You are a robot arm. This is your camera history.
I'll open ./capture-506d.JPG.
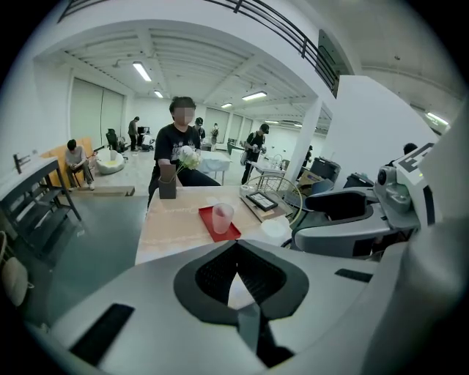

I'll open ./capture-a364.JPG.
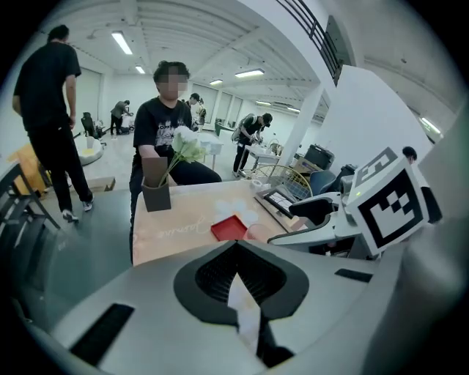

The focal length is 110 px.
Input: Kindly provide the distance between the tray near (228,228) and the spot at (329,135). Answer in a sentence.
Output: My estimate is 301.1 centimetres.
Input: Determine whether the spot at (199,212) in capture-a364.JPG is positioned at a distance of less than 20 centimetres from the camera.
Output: Nope
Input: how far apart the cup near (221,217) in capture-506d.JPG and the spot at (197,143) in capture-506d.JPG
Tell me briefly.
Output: Looks like 94.8 centimetres.
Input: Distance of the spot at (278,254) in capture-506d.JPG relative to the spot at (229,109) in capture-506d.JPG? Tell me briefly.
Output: Around 630.5 centimetres, point to point.
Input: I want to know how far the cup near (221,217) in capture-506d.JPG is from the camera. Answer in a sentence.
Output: The camera is 34.8 centimetres from the cup near (221,217) in capture-506d.JPG.
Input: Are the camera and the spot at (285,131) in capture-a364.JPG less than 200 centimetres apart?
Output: Nope
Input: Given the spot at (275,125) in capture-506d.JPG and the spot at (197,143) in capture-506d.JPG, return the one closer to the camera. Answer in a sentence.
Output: The nearer one is the spot at (197,143) in capture-506d.JPG.
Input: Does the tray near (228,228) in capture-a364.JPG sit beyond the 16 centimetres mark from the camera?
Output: Yep
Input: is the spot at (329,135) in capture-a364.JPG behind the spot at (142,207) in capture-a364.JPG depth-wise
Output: Yep
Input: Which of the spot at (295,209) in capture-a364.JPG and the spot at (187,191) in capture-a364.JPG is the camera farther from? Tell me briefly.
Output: Looks like the spot at (187,191) in capture-a364.JPG.
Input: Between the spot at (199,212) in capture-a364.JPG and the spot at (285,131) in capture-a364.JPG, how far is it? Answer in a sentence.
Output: My estimate is 539.4 centimetres.
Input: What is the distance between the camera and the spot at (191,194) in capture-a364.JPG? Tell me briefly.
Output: Looks like 42.9 centimetres.
